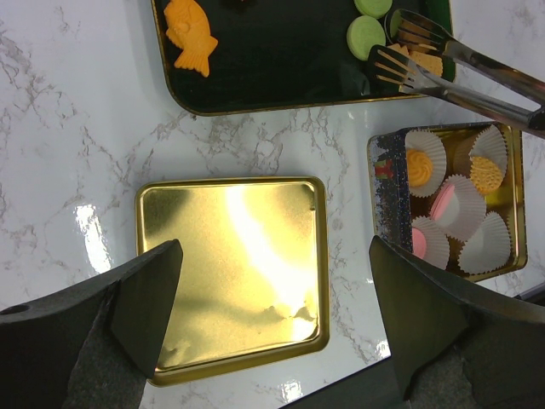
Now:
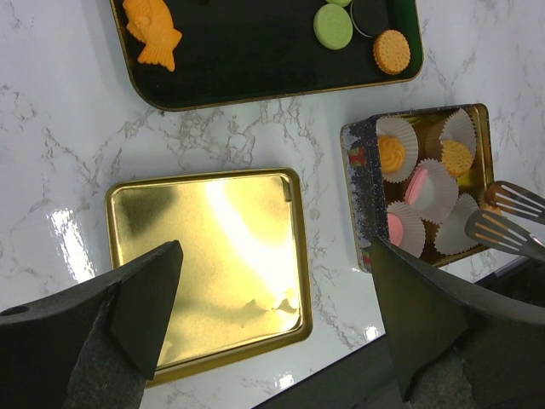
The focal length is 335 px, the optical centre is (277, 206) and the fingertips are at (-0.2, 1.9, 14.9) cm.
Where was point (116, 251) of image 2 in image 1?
[142, 249]
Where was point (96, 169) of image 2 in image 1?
[128, 169]
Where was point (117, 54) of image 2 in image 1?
[155, 59]
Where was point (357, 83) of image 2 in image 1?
[387, 96]
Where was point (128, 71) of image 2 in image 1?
[164, 75]
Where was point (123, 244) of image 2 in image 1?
[149, 243]
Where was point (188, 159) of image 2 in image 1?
[216, 163]
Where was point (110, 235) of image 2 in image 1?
[137, 233]
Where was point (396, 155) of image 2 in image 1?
[423, 169]
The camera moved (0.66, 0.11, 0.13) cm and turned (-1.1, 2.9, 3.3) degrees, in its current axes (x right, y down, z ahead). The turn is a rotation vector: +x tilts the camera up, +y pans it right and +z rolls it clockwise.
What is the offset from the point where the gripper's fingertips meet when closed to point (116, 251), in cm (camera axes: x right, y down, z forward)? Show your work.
Match in image 1: (142, 249)
Lens distortion: small
With the camera's turn undone = (142, 249) rotated by (1.1, -2.9, -3.3) degrees = (125, 252)
Shift in x = 125 − 116 = 9 px, too small to triangulate
Depth by eye ≈ 26.9 cm
Right of the camera ≈ -13.1 cm
Down from the camera ≈ 3.7 cm
From the fingertips = (right, down, depth) − fingertips = (-13.1, 3.7, 26.9) − (-0.2, 1.9, 14.9) = (-12.9, 1.8, 12.0) cm
Between the fingers? no
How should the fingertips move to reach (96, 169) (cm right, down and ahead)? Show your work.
Match in image 1: (128, 169)
Lens distortion: small
With the camera's turn undone = (128, 169) rotated by (1.1, -2.9, -3.3) degrees = (105, 171)
Shift in x = 105 − 96 = 9 px, too small to triangulate
Depth by eye ≈ 26.8 cm
Right of the camera = (x − centre x) × depth ÷ focal length = (96 − 277) × 26.8 ÷ 335 = -14.5 cm
Down from the camera = (y − centre y) × depth ÷ focal length = (169 − 206) × 26.8 ÷ 335 = -3.0 cm
From the fingertips = (right, down, depth) − fingertips = (-14.5, -3.0, 26.8) − (-0.2, 1.9, 14.9) = (-14.3, -4.9, 11.9) cm
Between the fingers? no
